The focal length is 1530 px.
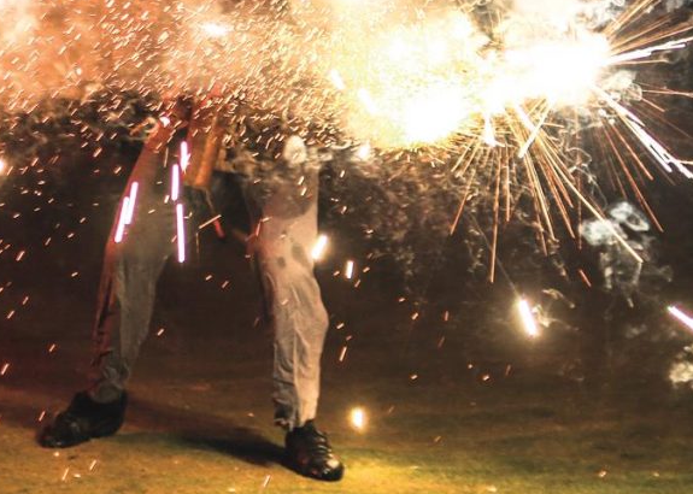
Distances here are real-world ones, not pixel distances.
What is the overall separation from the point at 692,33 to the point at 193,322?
9.18 metres

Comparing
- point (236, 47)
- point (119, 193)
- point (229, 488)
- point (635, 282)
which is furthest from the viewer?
point (119, 193)

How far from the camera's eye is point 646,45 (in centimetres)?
1417

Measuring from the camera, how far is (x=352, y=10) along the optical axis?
236 inches

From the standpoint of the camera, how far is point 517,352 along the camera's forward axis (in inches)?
264

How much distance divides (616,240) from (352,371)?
359 centimetres

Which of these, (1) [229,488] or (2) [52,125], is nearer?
(1) [229,488]

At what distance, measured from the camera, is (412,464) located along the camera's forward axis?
16.5 feet

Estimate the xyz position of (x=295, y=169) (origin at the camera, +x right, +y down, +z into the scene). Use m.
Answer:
(-0.17, -0.26, 5.06)

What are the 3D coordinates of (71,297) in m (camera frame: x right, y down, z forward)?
(-1.40, 0.26, 7.78)

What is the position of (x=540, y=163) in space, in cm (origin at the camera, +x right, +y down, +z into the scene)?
(101, -44, 807)

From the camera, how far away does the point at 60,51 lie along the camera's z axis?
6.62 m

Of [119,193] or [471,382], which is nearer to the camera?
[471,382]

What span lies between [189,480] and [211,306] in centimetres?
293

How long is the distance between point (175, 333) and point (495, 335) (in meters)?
1.46

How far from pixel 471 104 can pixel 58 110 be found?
273 cm

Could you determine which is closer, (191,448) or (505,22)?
(191,448)

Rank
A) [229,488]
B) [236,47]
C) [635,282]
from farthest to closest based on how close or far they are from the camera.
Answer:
[635,282] → [236,47] → [229,488]

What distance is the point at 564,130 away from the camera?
703 cm

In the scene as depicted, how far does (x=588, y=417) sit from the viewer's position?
223 inches

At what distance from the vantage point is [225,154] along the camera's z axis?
16.4 feet

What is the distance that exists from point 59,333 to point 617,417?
103 inches

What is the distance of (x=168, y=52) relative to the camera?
5946mm
